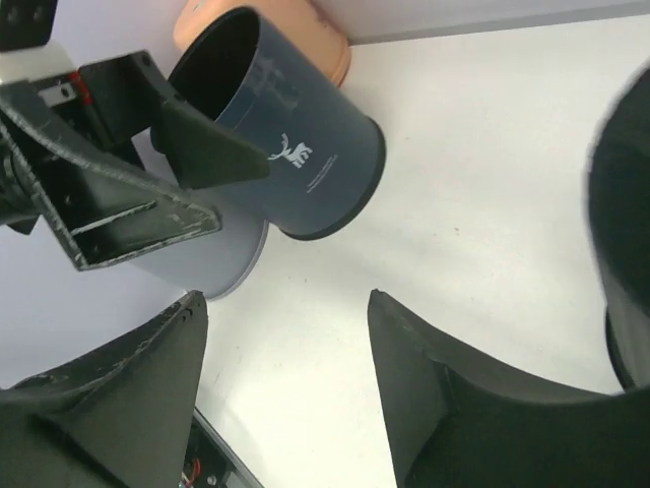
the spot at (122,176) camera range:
208 millimetres
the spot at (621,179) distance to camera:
205 millimetres
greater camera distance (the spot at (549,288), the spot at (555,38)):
the spot at (555,38)
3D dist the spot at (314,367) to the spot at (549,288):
307 millimetres
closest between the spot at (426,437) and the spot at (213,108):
the spot at (426,437)
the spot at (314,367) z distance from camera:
599 millimetres
